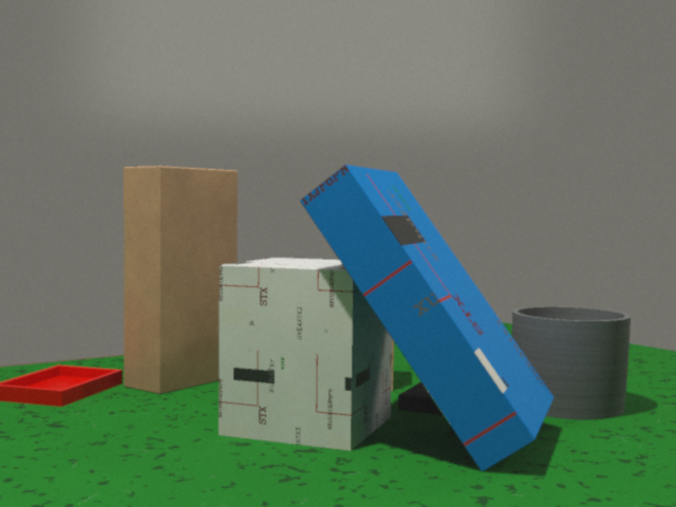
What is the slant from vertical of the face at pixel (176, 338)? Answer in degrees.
0°
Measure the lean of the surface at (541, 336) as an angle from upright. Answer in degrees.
1°
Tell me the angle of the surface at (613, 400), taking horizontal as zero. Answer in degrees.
87°
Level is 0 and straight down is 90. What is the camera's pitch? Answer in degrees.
3°
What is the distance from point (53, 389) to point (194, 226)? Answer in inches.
6.3 inches
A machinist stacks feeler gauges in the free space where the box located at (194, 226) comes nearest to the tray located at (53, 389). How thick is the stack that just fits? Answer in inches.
0.3 inches
